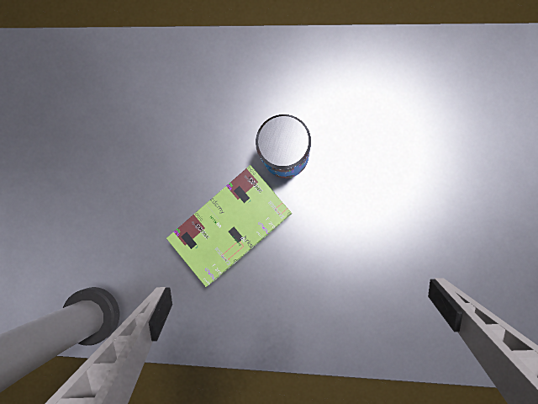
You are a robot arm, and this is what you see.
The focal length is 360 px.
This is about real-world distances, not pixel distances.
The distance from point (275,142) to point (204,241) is 7.0 inches.
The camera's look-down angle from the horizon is 85 degrees.
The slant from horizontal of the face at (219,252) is 0 degrees.
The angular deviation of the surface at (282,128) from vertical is 90 degrees.
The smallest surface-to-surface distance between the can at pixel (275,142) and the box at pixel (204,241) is 0.6 inches.
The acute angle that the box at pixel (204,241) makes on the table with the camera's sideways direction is 41 degrees.
